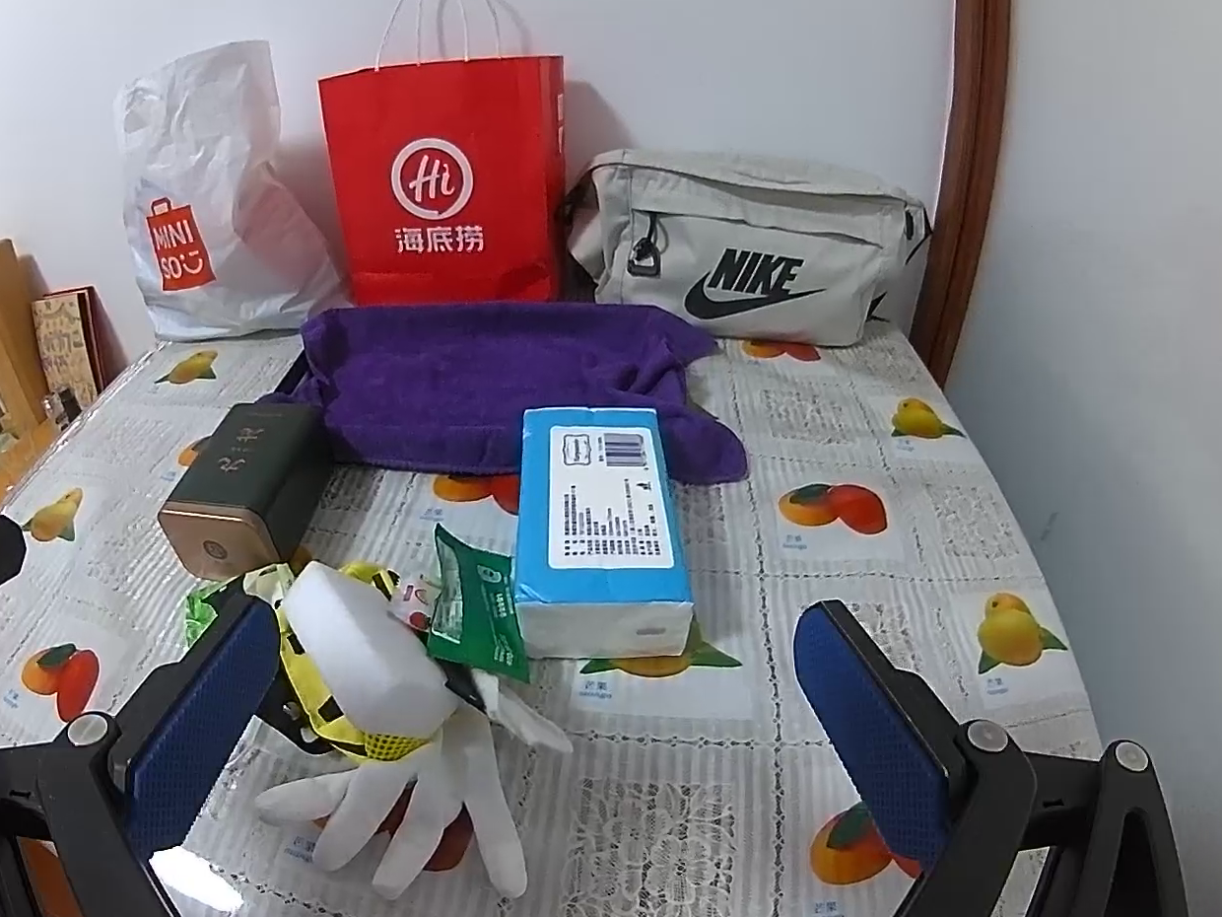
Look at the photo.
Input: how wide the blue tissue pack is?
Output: 3.4 in
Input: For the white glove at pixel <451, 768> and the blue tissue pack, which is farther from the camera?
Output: the blue tissue pack
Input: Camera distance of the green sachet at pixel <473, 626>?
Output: 11.3 in
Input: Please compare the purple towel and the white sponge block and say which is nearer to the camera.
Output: the white sponge block
